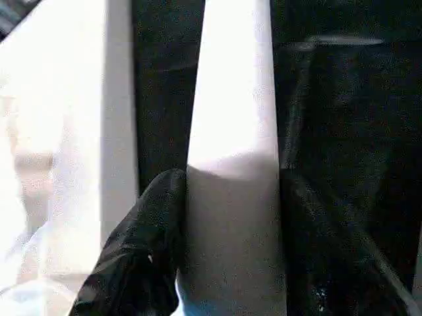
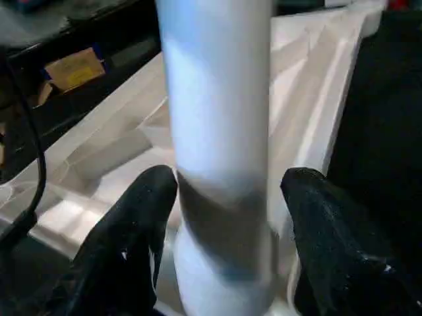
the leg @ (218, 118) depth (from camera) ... 9.1 cm
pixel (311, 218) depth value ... 8.0 cm
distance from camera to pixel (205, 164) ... 9.6 cm
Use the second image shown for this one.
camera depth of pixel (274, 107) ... 35.1 cm
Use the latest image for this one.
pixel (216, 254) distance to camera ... 10.4 cm
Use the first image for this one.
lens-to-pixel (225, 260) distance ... 8.6 cm
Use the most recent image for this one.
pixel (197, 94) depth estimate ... 9.0 cm
